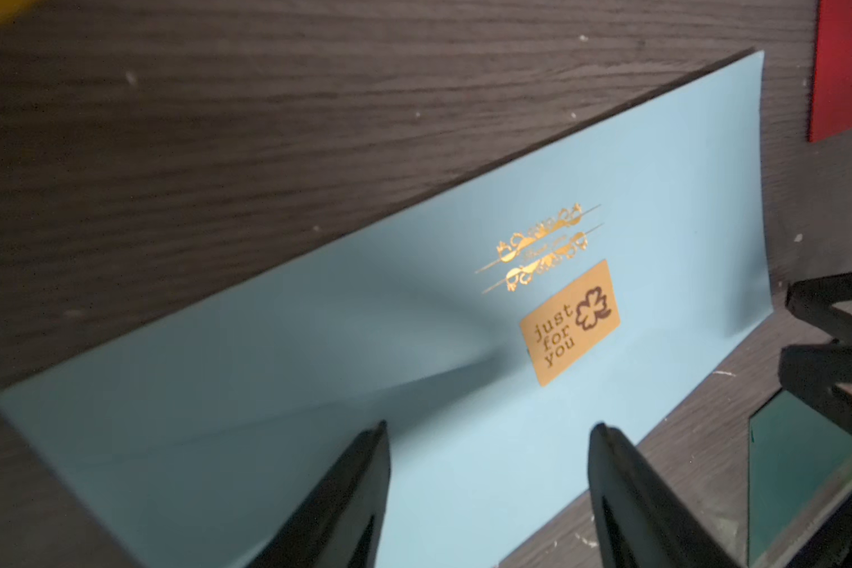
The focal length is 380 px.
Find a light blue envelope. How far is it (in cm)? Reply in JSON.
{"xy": [188, 426], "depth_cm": 7.4}
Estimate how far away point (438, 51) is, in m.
0.084
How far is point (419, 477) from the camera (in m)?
0.103
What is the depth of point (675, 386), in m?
0.152
